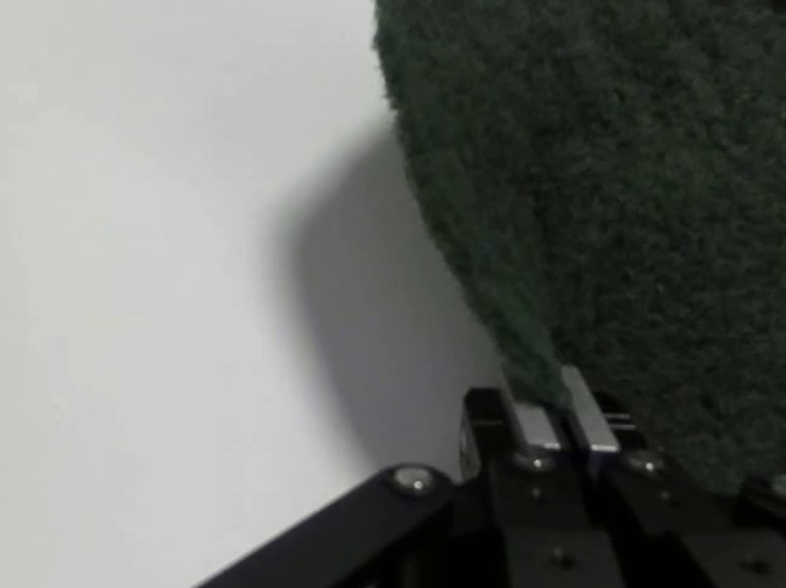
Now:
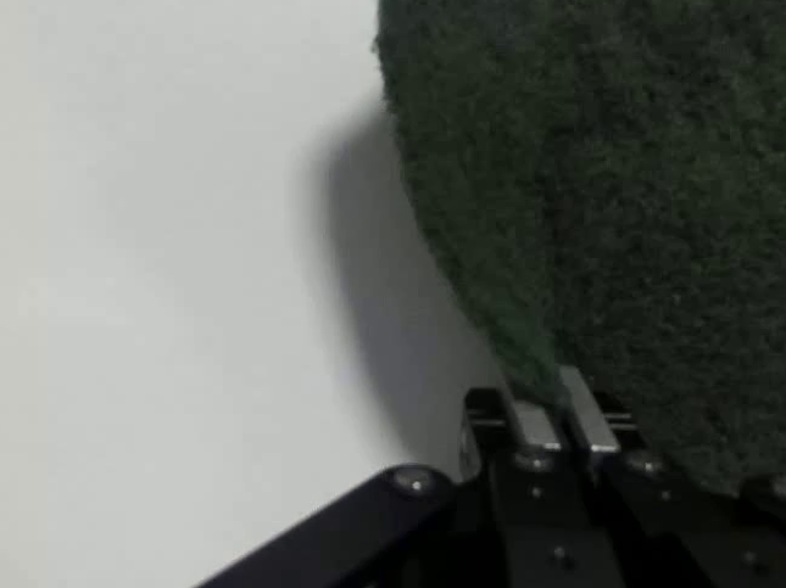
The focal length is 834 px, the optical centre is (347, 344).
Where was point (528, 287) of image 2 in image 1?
moved
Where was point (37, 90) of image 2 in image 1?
out of view
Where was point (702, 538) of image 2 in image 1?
on the gripper
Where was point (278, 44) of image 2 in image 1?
out of view
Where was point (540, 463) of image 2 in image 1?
on the gripper
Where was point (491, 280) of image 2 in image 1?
moved
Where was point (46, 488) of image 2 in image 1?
out of view
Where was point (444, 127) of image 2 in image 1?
moved
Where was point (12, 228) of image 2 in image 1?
out of view
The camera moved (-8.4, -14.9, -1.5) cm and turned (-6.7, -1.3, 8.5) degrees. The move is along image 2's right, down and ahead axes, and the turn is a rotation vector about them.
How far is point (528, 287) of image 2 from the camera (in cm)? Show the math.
In image 1: it moved, so can't triangulate
Estimated depth ≈ 16.6 cm
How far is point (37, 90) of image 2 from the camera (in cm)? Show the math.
In image 1: out of view, so can't triangulate
Estimated depth ≈ 16.6 cm
